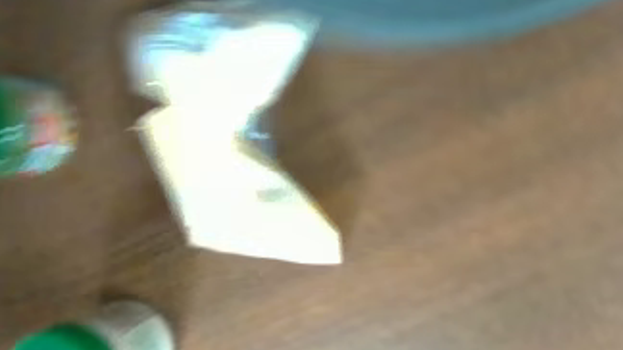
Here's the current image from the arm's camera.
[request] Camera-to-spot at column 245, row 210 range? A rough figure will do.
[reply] 0.35 meters.
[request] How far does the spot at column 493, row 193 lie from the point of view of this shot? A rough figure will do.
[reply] 0.36 meters.
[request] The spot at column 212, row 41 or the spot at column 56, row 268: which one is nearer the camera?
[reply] The spot at column 212, row 41.
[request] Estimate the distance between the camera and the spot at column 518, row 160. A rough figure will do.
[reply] 0.36 meters.
